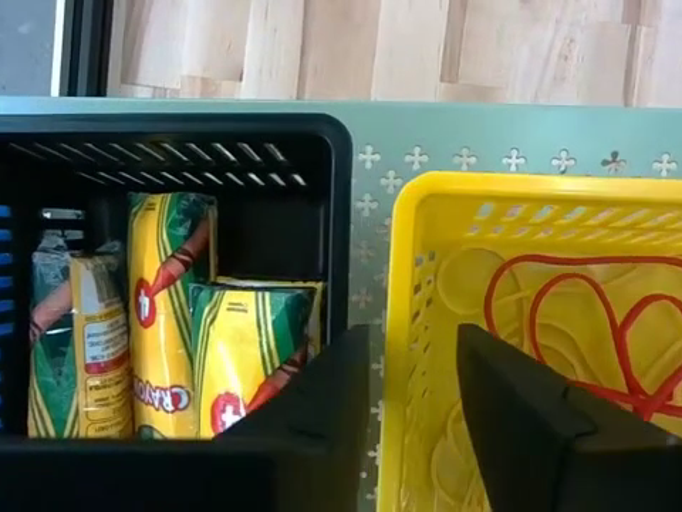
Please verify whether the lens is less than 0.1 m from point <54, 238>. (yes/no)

No.

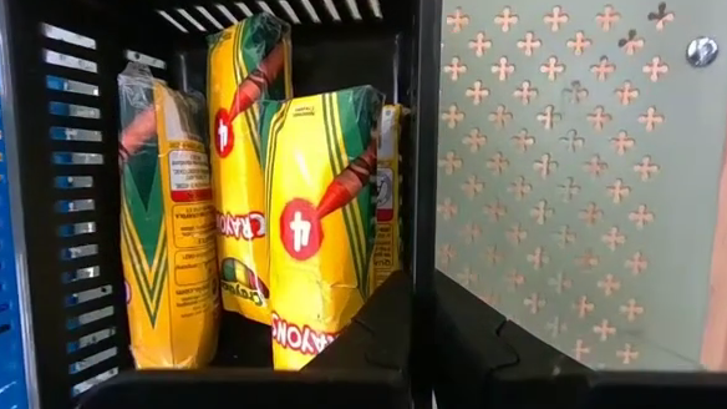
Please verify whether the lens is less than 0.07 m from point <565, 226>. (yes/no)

No.

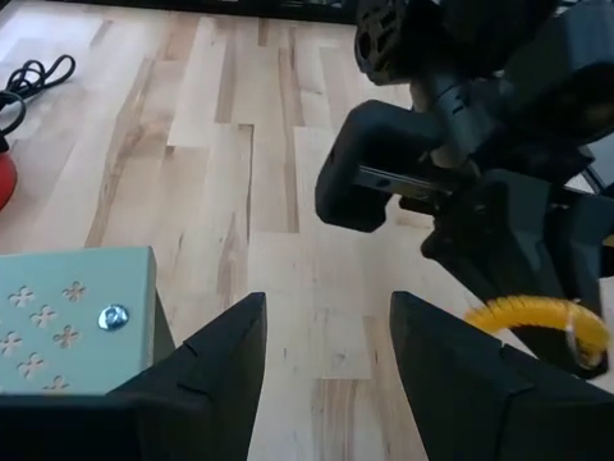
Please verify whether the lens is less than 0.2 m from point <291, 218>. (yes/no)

No.

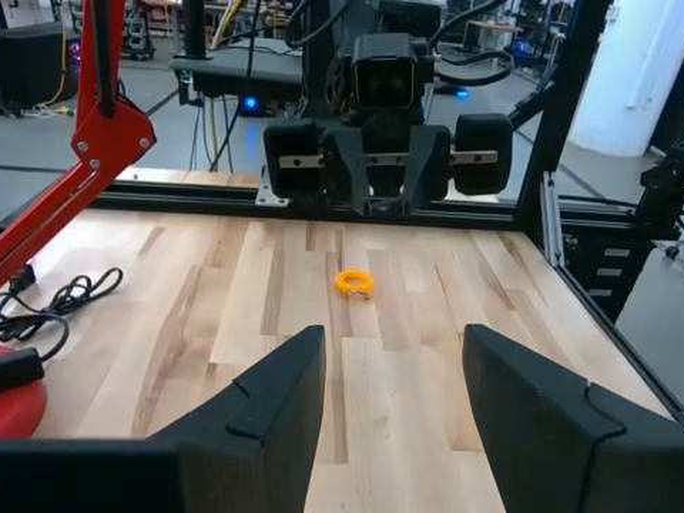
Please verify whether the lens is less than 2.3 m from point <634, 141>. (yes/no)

No.

